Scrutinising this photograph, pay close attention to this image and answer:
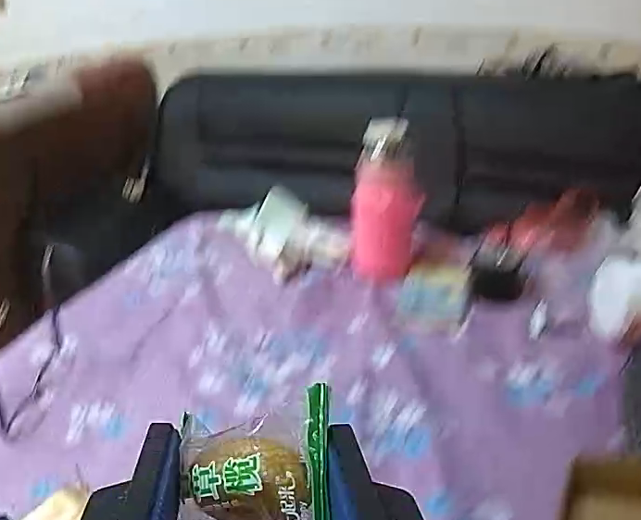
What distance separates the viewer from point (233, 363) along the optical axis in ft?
1.879

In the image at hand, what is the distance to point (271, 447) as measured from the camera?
0.113m

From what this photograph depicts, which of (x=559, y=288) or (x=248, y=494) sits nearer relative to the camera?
(x=248, y=494)

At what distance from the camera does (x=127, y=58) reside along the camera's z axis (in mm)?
1950

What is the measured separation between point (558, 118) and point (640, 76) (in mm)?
380

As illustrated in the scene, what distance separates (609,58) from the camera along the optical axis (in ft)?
4.986

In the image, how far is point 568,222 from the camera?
3.973ft

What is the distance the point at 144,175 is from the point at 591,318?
1576 millimetres

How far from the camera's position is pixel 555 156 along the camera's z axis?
1478 mm

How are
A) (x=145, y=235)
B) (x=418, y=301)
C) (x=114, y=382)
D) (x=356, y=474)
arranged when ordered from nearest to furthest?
(x=356, y=474), (x=114, y=382), (x=418, y=301), (x=145, y=235)

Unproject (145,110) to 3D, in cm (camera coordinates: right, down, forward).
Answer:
(-60.3, -53.5, 189.3)

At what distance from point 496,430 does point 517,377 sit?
3.26 inches

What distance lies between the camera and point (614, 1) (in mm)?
1434

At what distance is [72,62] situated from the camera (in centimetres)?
210.0

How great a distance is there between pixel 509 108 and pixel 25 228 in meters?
1.445

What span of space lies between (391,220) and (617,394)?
33.2cm

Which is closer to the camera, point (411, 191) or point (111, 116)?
point (411, 191)

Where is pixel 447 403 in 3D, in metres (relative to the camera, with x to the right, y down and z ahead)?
(0.121, 0.132, 0.509)

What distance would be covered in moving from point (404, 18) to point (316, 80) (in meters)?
0.352

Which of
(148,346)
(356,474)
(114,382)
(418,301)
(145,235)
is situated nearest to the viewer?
(356,474)

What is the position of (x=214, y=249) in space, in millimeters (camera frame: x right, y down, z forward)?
(-153, -16, 815)

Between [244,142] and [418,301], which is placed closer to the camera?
[418,301]

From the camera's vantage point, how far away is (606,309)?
22.50 inches
